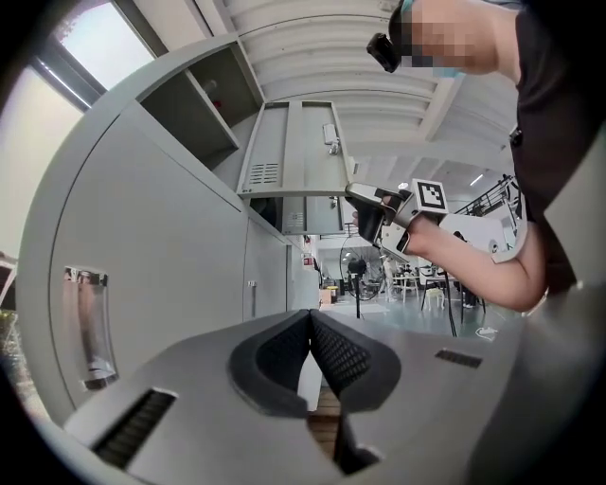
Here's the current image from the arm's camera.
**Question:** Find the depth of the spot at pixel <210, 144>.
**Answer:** Estimated at 32.0 centimeters.

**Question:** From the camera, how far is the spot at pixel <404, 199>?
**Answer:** It's 22.6 centimeters away.

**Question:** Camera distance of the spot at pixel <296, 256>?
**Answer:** 76.1 centimeters or so.

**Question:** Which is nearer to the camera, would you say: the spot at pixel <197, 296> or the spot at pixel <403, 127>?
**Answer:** It's the spot at pixel <197, 296>.

